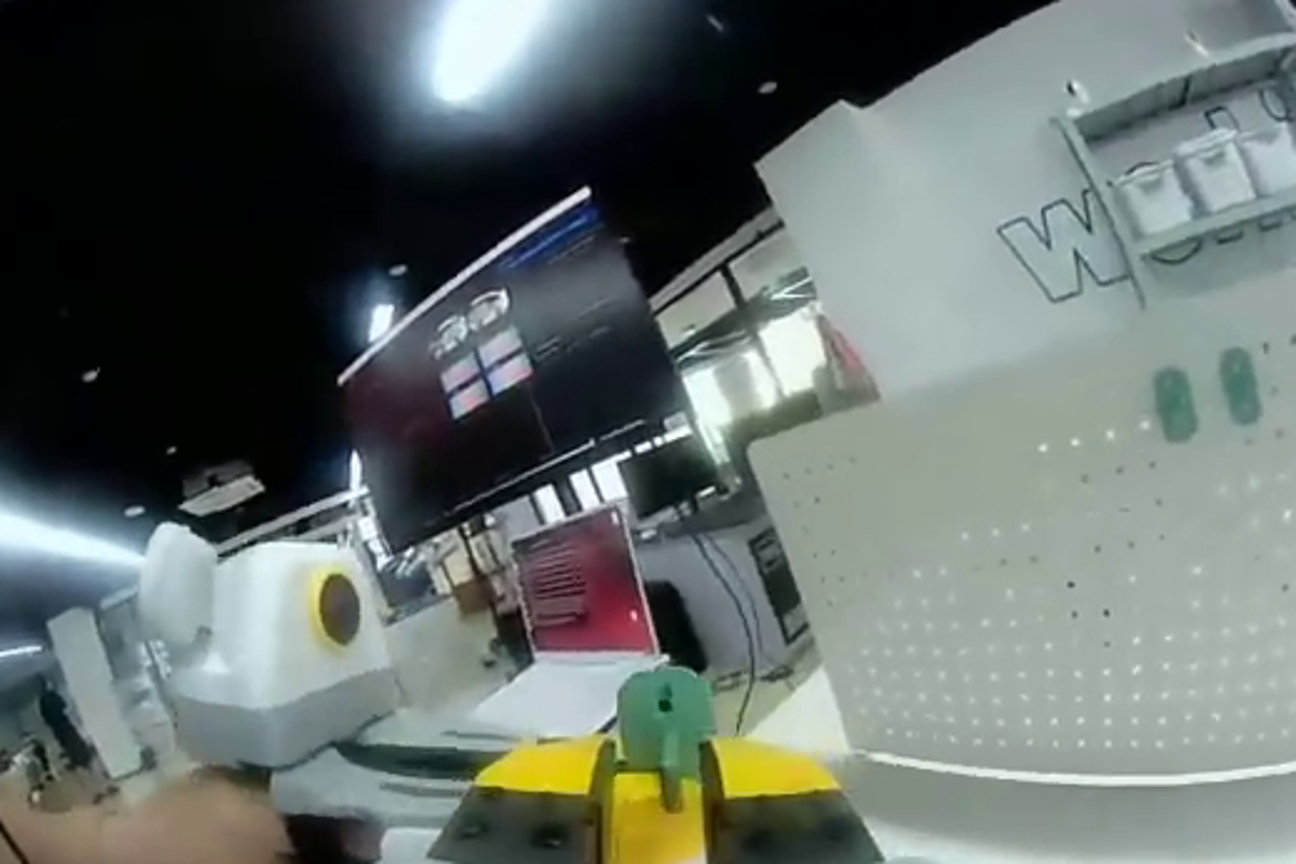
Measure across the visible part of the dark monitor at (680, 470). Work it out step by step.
True size ≈ 55.5 cm
Endpoints: (627, 489), (712, 459)
Apparent size = sqrt((712 - 627)^2 + (489 - 459)^2) = 90 px
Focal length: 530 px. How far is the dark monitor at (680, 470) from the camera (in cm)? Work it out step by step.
Depth = focal length * true size / apparent size = 530 * 55.5 / 90 = 326.8 cm
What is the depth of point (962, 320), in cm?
227.1
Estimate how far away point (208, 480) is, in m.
4.011
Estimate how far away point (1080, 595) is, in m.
0.279
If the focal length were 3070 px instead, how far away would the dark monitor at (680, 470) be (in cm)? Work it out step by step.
Depth = focal length * true size / apparent size = 3070 * 55.5 / 90 = 1893.2 cm
